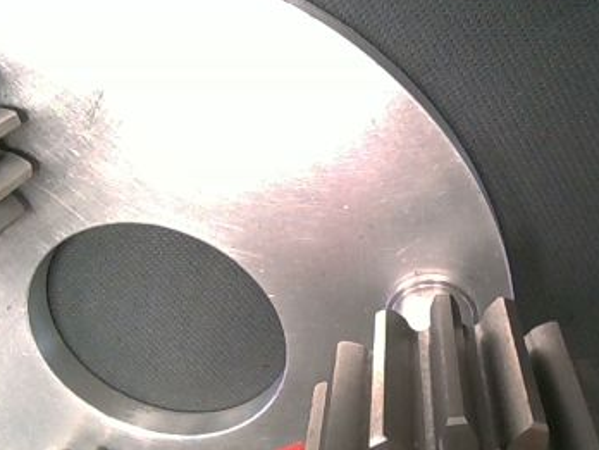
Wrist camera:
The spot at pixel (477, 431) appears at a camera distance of 69 mm.
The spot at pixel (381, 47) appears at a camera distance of 107 mm.
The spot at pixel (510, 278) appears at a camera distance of 112 mm.
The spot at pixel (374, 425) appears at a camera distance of 71 mm.
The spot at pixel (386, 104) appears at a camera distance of 103 mm.
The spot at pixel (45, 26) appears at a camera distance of 107 mm.
